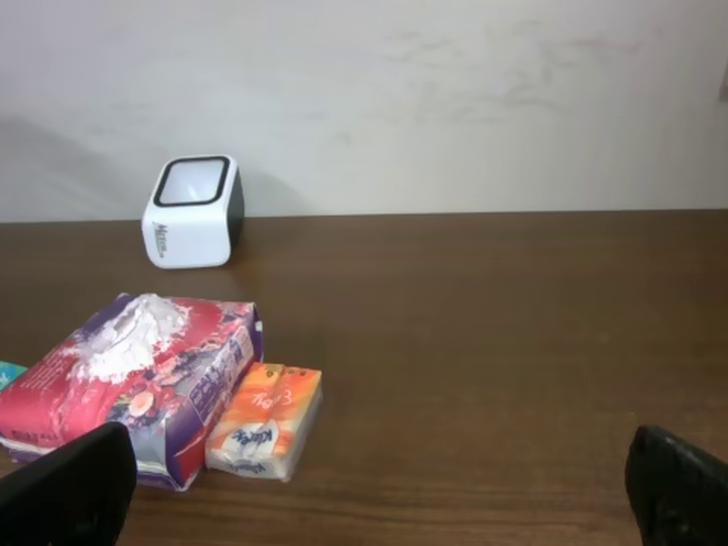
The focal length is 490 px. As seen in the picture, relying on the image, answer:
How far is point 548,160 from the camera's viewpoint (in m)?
0.583

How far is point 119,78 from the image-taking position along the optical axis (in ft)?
1.911

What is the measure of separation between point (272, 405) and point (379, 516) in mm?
92

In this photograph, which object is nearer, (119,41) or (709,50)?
(709,50)

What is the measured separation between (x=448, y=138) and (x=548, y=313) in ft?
0.846

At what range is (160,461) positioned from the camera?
26.7 cm

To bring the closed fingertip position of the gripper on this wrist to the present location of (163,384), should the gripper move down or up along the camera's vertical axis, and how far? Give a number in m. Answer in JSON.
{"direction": "down", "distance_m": 0.030}

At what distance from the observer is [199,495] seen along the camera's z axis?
0.936ft

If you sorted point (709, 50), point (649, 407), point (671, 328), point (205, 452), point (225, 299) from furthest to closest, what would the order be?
1. point (709, 50)
2. point (225, 299)
3. point (671, 328)
4. point (649, 407)
5. point (205, 452)

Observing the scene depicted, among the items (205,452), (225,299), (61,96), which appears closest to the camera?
(205,452)

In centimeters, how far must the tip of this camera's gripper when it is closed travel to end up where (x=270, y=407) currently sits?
22.5

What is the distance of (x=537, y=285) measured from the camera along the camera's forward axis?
461 millimetres

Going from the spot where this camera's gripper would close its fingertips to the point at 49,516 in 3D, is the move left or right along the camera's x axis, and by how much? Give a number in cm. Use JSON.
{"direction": "left", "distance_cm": 4.9}

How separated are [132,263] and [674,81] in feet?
2.074

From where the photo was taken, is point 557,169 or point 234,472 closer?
point 234,472

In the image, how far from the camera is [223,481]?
0.959ft

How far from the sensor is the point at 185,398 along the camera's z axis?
0.920 feet

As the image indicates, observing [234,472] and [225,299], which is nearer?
[234,472]

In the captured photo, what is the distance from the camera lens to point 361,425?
1.066 ft

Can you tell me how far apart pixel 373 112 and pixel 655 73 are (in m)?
0.313

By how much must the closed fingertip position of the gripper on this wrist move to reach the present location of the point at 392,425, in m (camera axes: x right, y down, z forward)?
(0.017, 0.066, 0.228)

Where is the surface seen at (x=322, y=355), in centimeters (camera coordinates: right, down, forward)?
(-3.3, 6.6, 39.2)

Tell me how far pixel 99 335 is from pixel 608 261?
1.501ft

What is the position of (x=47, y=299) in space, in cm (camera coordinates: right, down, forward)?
(-31.5, 2.7, 49.5)

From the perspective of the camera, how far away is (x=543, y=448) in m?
0.298

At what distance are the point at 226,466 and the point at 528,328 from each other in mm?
255

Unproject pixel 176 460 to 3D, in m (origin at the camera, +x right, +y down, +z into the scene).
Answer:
(-0.102, 0.103, 0.271)
